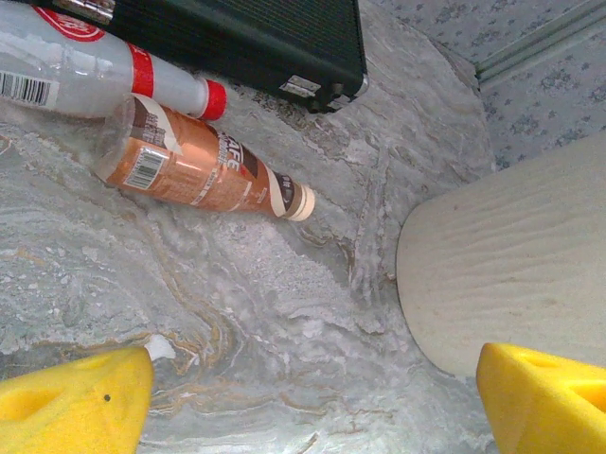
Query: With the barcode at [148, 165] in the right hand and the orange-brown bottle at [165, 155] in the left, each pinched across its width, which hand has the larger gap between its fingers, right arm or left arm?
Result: left arm
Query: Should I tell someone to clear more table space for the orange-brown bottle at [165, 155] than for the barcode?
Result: yes
